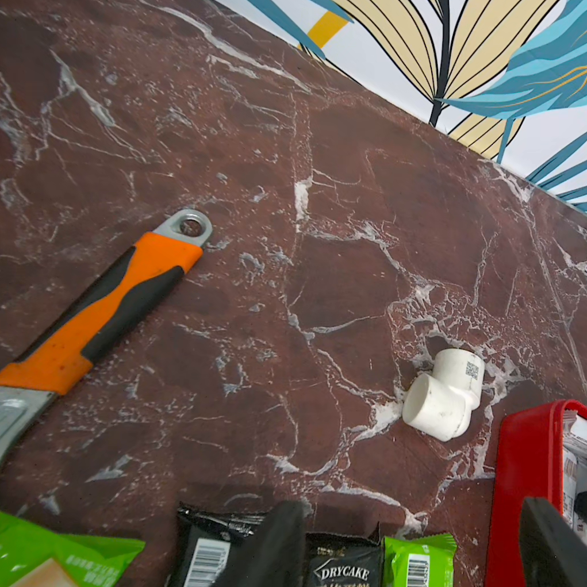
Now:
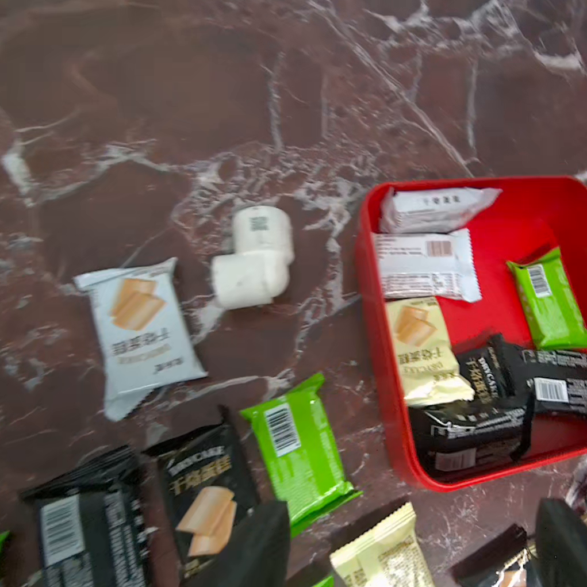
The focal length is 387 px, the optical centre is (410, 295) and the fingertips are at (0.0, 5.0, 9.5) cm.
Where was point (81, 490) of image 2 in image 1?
[231, 539]
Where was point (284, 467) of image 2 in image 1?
out of view
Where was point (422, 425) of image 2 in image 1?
out of view
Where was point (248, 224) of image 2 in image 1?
[464, 366]
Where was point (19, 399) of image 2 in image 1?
[213, 397]
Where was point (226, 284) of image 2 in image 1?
[432, 407]
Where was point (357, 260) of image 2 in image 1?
[501, 437]
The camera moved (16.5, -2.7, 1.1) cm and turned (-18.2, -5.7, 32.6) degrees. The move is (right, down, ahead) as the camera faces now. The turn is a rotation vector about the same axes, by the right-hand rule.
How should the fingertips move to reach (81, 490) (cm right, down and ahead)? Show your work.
In image 1: (231, 539)
Lens distortion: small
Without the rotation = (231, 539) rotated by (18.2, 5.7, -32.6) degrees = (397, 429)
Parallax in x = 397 - 81 = 316 px
Pixels from centre = 397 - 410 = -13 px
Depth = (focal length * move right - pixels from centre * move ahead) / parallax = (387 * 16.5 - (-13) * 1.1) / 316 = (6385.5 - (-14.3)) / 316 = 6399.8 / 316 = 20.3 cm
Right of the camera ≈ -17.3 cm
Down from the camera ≈ 9.6 cm
Offset = (right, down, depth) - fingertips = (-17.3, 9.6, 20.3) - (0.0, 5.0, 9.5) = (-17.3, 4.6, 10.8) cm
Between the fingers? no
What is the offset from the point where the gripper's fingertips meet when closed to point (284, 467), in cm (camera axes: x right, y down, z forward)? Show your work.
In image 1: out of view, so can't triangulate
Depth by eye ≈ 23.0 cm
Right of the camera ≈ -7.5 cm
Down from the camera ≈ 9.6 cm
Offset = (right, down, depth) - fingertips = (-7.5, 9.6, 23.0) - (0.0, 5.0, 9.5) = (-7.5, 4.6, 13.5) cm
Between the fingers? no
